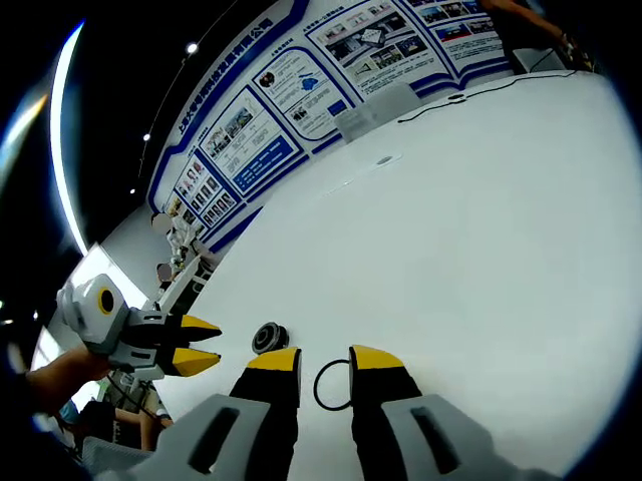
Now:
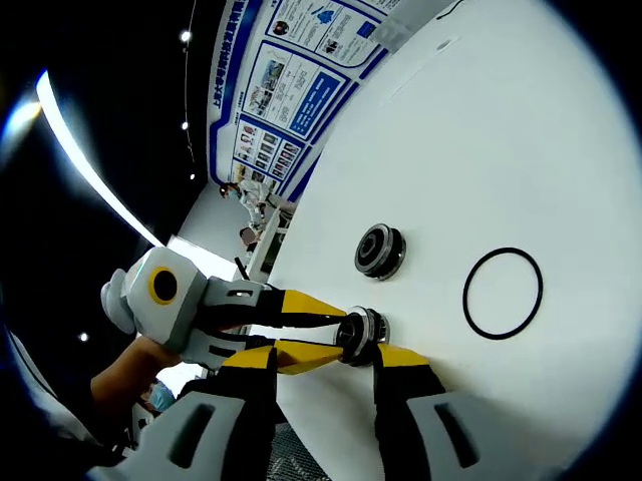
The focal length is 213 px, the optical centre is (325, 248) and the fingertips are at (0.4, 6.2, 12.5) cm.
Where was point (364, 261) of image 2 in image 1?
[258, 346]
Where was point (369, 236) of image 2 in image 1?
[263, 330]
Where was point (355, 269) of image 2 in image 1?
[251, 349]
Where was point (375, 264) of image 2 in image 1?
[265, 349]
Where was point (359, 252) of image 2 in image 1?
[256, 339]
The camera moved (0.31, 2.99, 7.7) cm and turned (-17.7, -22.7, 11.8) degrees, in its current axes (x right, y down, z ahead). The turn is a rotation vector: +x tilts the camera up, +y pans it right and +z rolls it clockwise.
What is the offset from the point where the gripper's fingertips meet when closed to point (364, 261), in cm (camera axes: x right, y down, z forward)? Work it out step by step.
In image 1: (258, 346)
Lens distortion: too large to triangulate
Depth ≈ 16.1 cm
Right of the camera = (x − centre x) × depth ÷ focal length = (364 − 325) × 16.1 ÷ 213 = 2.9 cm
Down from the camera = (y − centre y) × depth ÷ focal length = (261 − 248) × 16.1 ÷ 213 = 1.0 cm
From the fingertips = (right, down, depth) − fingertips = (2.9, 1.0, 16.1) − (0.4, 6.2, 12.5) = (2.5, -5.2, 3.6) cm
Between the fingers? no
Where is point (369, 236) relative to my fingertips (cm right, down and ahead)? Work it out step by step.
In image 1: (263, 330)
Lens distortion: too large to triangulate
Depth ≈ 16.6 cm
Right of the camera = (x − centre x) × depth ÷ focal length = (369 − 325) × 16.6 ÷ 213 = 3.4 cm
Down from the camera = (y − centre y) × depth ÷ focal length = (236 − 248) × 16.6 ÷ 213 = -0.9 cm
From the fingertips = (right, down, depth) − fingertips = (3.4, -0.9, 16.6) − (0.4, 6.2, 12.5) = (3.0, -7.1, 4.1) cm
Between the fingers? no
